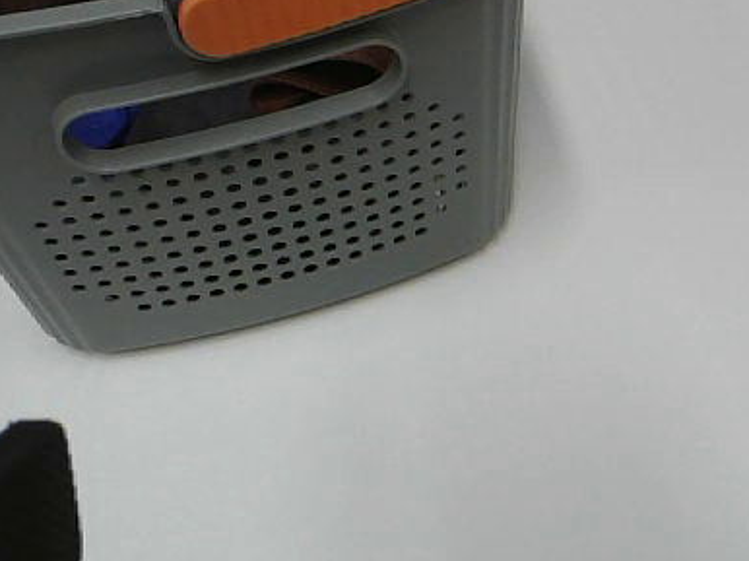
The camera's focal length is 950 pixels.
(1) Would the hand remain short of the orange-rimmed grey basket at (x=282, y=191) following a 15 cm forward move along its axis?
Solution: Yes.
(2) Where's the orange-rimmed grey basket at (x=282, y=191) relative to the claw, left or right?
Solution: Left.
